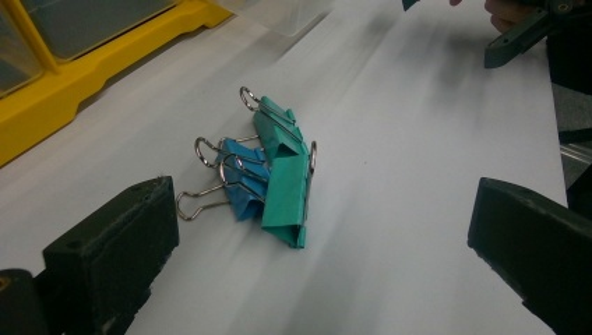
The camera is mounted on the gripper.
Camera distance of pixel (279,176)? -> Looks like 15.8 cm.
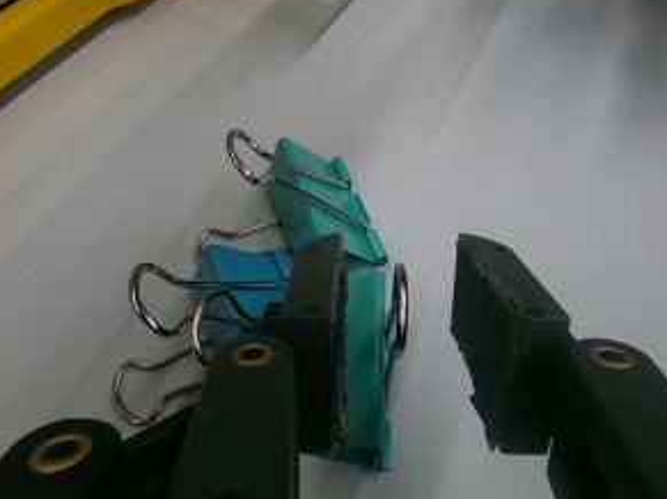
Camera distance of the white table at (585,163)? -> Looks like 18.7 cm.
